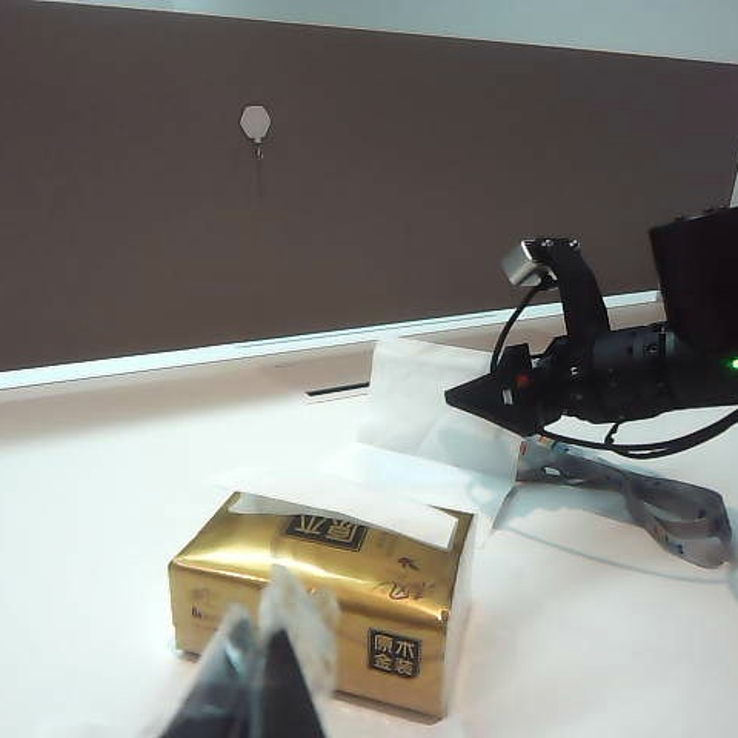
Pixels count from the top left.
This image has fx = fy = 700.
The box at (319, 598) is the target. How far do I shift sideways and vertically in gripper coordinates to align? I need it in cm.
Go 0.5 cm to the right and 16.3 cm down.
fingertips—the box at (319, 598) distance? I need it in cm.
That's about 22.9 cm.
